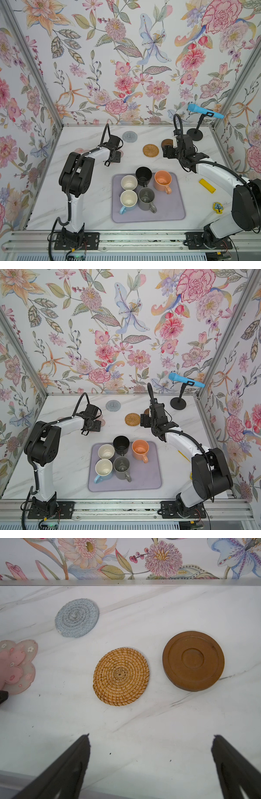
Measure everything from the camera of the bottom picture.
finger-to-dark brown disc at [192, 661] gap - 196mm
